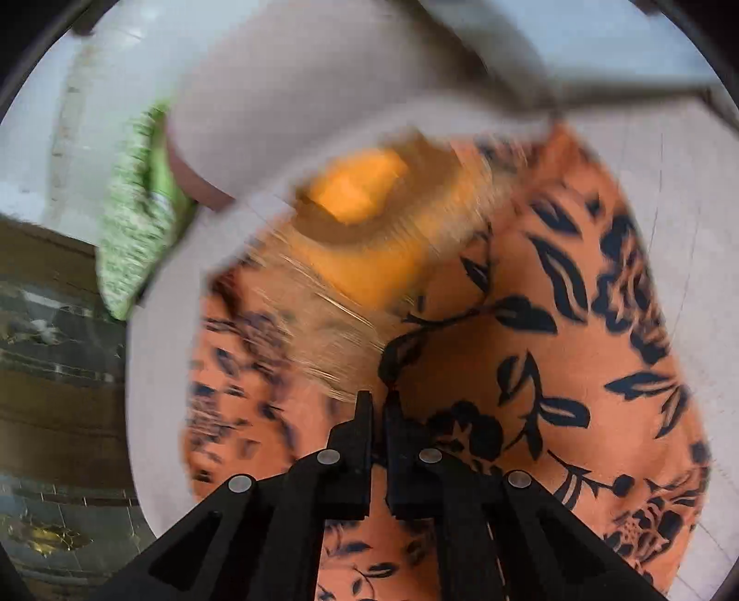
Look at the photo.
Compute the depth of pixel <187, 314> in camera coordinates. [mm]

432 mm

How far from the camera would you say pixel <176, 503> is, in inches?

14.5 in

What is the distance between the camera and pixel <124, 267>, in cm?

46.2 cm

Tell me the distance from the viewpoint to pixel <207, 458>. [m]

0.261 m

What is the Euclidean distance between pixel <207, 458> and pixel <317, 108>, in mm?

436 mm

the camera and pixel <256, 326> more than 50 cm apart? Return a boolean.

false

